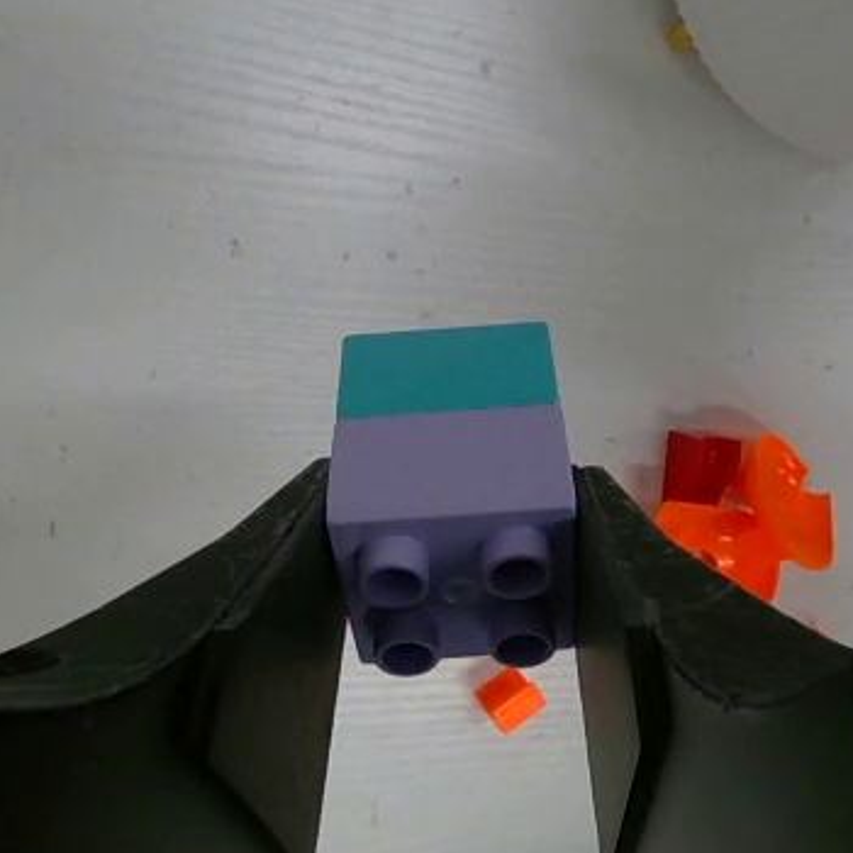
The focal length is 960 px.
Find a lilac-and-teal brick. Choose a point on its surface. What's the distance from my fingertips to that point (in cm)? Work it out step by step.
Where the fingertips would meet: at (457, 483), depth ≈ 14.9 cm
Lilac-and-teal brick: at (452, 486), depth ≈ 12.4 cm
Forward = object depth - fingertip depth = 12.4 - 14.9 = -2.5 cm
Right of the fingertips ≈ 0.0 cm
Down from the fingertips ≈ -0.2 cm
Distance = √(forward² + right² + down²) = √((-2.5)² + 0.0² + (-0.2)²) = 2.5 cm
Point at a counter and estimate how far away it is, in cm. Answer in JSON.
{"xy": [1, 149], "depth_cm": 23.4}
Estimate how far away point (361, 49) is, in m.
0.265
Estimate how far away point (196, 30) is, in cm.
24.8
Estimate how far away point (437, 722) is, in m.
0.295
